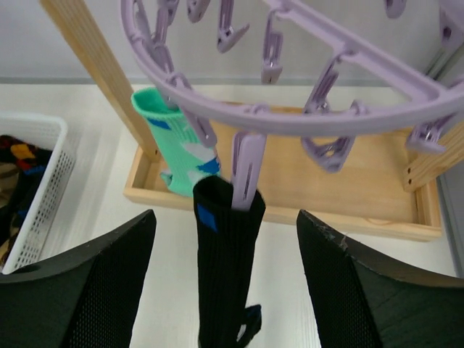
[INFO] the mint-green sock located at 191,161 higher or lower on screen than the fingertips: higher
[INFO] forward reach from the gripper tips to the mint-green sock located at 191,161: 6 inches
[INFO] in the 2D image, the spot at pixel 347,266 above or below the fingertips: below
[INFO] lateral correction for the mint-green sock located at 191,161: left
